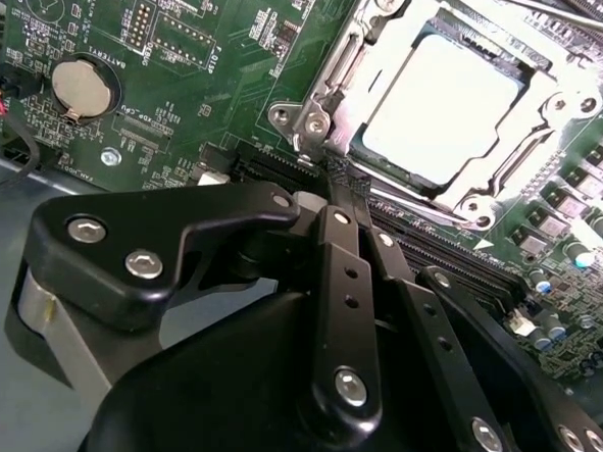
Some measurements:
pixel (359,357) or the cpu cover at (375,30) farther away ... the cpu cover at (375,30)
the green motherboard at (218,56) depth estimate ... 14 centimeters
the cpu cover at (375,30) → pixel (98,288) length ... 11 centimeters
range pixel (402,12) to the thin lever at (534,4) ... 4 centimeters
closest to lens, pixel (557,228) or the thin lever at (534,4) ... the thin lever at (534,4)
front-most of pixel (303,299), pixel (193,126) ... pixel (303,299)
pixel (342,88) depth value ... 13 centimeters
